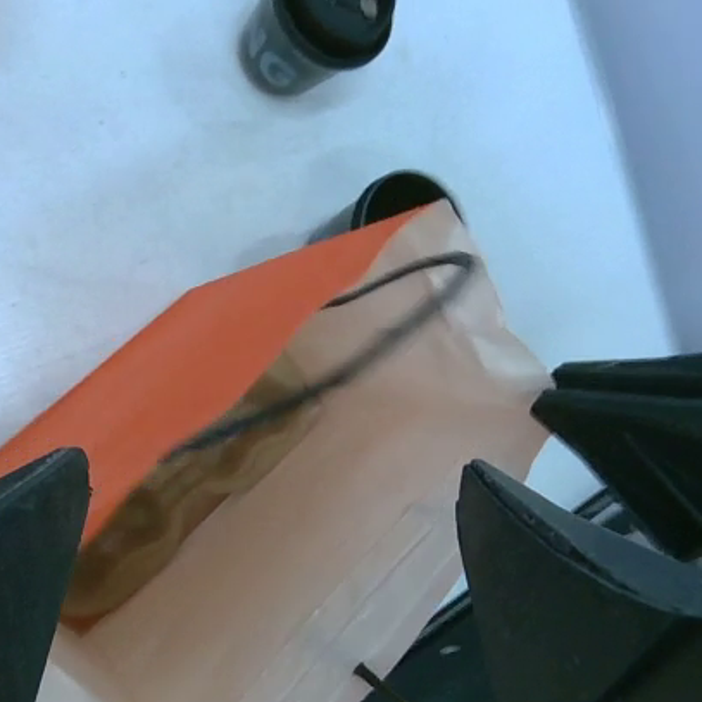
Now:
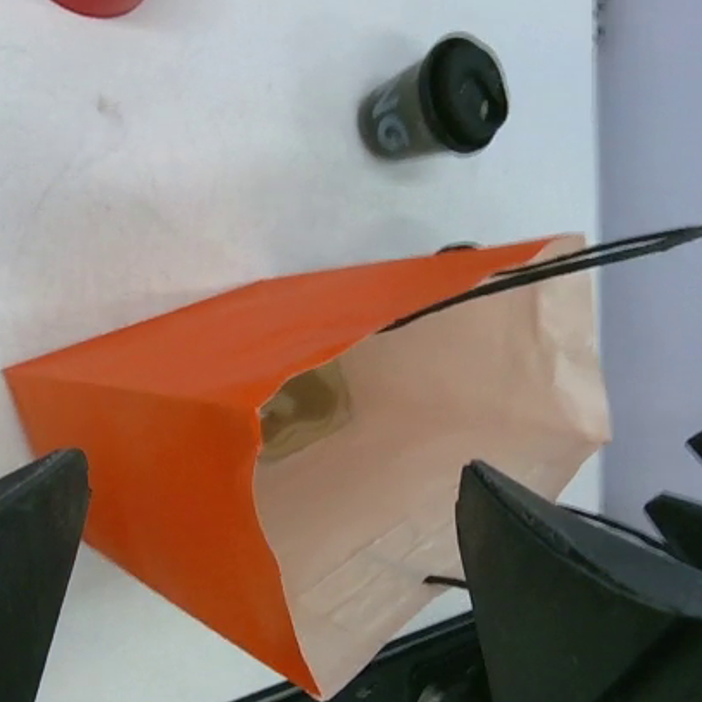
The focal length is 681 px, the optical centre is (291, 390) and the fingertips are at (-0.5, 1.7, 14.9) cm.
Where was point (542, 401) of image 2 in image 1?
[481, 384]
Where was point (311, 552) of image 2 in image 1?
[253, 638]
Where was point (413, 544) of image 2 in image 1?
[350, 612]
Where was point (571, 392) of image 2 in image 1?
[504, 372]
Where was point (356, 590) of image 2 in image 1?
[286, 694]
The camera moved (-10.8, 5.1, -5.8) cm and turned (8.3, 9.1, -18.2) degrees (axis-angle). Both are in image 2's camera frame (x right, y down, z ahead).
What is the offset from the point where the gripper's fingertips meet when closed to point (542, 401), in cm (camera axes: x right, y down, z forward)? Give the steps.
Match in image 1: (481, 384)
Lens distortion: small
Corrected for the turn = (481, 384) rotated by (-8.3, -9.1, 18.2) degrees = (349, 523)
Disparity in x = 349 - 542 = -193 px
Pixels from centre = 349 - 291 = 58 px
Depth = (focal length × move right - pixels from centre × move ahead) / disparity = (681 × (-10.8) - 58 × (-5.8)) / (-193) = (-7354.8 - (-336.4)) / (-193) = -7018.4 / (-193) = 36.4 cm
Right of the camera = (x - centre x) × depth / focal length = (542 - 291) × 36.4 / 681 = 13.4 cm
Down from the camera = (y - centre y) × depth / focal length = (401 - 390) × 36.4 / 681 = 0.6 cm
Offset = (right, down, depth) - fingertips = (13.4, 0.6, 36.4) - (-0.5, 1.7, 14.9) = (13.9, -1.1, 21.5) cm
Would closing now pinch that exact spot? no
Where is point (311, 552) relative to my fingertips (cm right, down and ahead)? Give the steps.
Match in image 1: (253, 638)
Lens distortion: small
Corrected for the turn = (253, 638) rotated by (-8.3, -9.1, 18.2) degrees = (37, 720)
Disparity in x = 37 - 311 = -274 px
Pixels from centre = 37 - 291 = -254 px
Depth = (focal length × move right - pixels from centre × move ahead) / disparity = (681 × (-10.8) - (-254) × (-5.8)) / (-274) = (-7354.8 - 1473.2) / (-274) = -8828 / (-274) = 32.2 cm
Right of the camera = (x - centre x) × depth / focal length = (311 - 291) × 32.2 / 681 = 0.9 cm
Down from the camera = (y - centre y) × depth / focal length = (552 - 390) × 32.2 / 681 = 7.7 cm
Offset = (right, down, depth) - fingertips = (0.9, 7.7, 32.2) - (-0.5, 1.7, 14.9) = (1.4, 6.0, 17.3) cm
Would closing now pinch that exact spot? no
